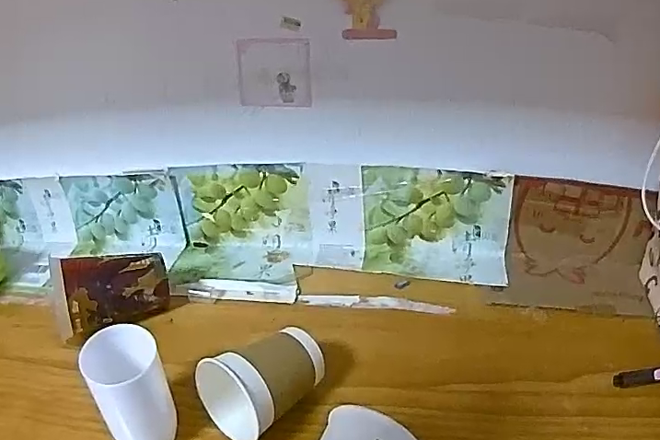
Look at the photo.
Operator: To push the brown cup at 266,387 toward the white cup at 130,391, should I put my hand on the left or right side of the brown cup at 266,387, as seen from the camera?
A. right B. left
Robot: A
Operator: Would pushing the white cup at 130,391 toward the brown cup at 266,387 send it rightward in this image?
A. yes B. no
Robot: A
